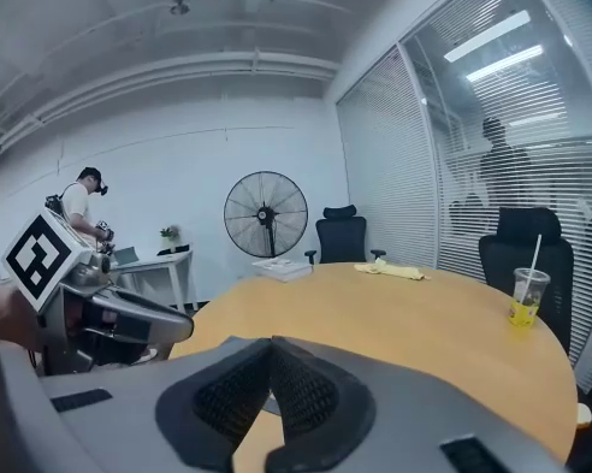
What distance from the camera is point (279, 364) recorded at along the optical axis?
88 mm

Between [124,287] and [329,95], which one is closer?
[124,287]

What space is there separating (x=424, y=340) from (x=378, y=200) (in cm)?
157.2

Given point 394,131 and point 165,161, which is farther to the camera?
point 165,161

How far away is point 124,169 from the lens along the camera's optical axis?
1540 mm

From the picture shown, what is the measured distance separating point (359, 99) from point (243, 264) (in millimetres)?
2243

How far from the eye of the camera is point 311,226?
7.215 feet

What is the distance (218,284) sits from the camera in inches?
79.22

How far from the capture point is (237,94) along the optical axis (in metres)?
1.906

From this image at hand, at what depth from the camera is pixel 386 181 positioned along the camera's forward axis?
154.7 cm

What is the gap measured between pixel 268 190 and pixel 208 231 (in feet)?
2.909

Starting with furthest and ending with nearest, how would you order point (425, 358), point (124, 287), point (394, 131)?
point (124, 287) > point (394, 131) > point (425, 358)

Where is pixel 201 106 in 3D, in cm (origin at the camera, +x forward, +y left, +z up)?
(178.1, 110.8, 162.0)

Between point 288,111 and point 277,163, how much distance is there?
75.3 cm

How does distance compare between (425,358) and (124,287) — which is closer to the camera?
(425,358)

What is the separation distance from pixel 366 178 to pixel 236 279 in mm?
1848

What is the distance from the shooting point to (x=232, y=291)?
0.633 meters

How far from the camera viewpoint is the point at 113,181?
4.930 ft

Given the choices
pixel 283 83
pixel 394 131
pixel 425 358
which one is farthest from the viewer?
pixel 283 83

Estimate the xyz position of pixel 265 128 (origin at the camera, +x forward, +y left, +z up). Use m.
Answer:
(2.044, 0.352, 1.344)

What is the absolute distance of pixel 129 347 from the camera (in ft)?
0.382

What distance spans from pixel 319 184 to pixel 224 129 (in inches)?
52.78

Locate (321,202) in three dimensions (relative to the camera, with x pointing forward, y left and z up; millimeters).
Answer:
(2243, -323, 419)
